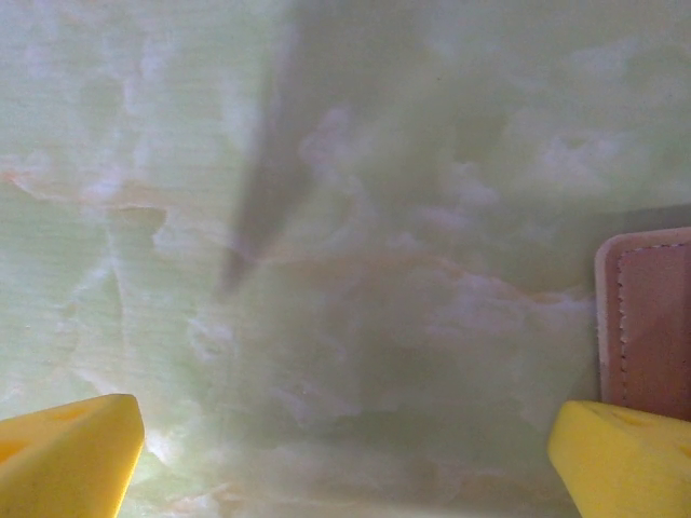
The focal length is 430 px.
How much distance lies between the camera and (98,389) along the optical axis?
10.8 centimetres

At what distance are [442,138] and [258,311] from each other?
0.182 feet

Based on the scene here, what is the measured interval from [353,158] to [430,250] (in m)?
0.026

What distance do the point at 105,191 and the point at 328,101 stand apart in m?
0.057

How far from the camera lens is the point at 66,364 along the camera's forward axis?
0.109 metres

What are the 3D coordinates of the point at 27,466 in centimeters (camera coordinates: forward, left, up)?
(6.2, 4.7, -3.1)

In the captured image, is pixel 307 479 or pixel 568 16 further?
pixel 307 479

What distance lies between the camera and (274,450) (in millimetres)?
102

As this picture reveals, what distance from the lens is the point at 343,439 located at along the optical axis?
3.91 inches

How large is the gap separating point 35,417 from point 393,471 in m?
0.074

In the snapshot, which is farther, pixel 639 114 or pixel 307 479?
pixel 307 479

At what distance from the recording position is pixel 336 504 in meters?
0.102

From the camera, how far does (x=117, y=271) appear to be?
10.3cm

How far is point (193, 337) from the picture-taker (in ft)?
0.334

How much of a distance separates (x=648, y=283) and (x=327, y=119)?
2.88 inches

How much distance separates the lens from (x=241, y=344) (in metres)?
0.100

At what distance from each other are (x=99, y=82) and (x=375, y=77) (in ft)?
0.209

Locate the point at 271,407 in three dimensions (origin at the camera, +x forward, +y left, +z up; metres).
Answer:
(0.101, 0.018, -0.036)

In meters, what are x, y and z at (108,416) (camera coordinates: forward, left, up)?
(0.082, 0.046, -0.031)

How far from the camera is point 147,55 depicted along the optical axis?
94mm
